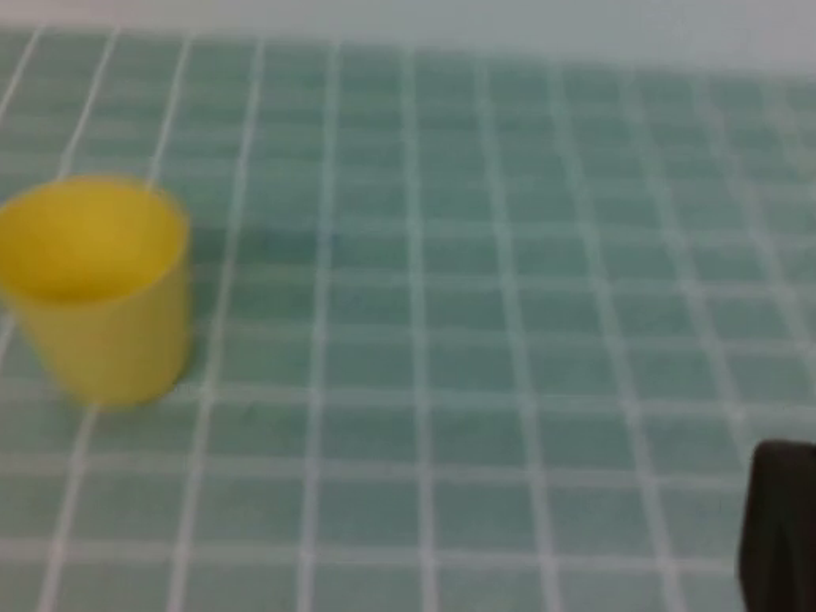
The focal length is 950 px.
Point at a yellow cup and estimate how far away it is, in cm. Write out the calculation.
Position in the image: (89, 285)
Edge pixels: (79, 177), (87, 403)
Span in pixels = √((87 - 79)² + (403 - 177)²) = 226 px
True span ≈ 9.7 cm
Depth = focal length · true span / span in pixels = 950 · 9.7 / 226 = 40.8 cm
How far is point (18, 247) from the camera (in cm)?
39.2
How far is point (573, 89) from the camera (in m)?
0.64
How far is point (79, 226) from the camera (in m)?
0.42
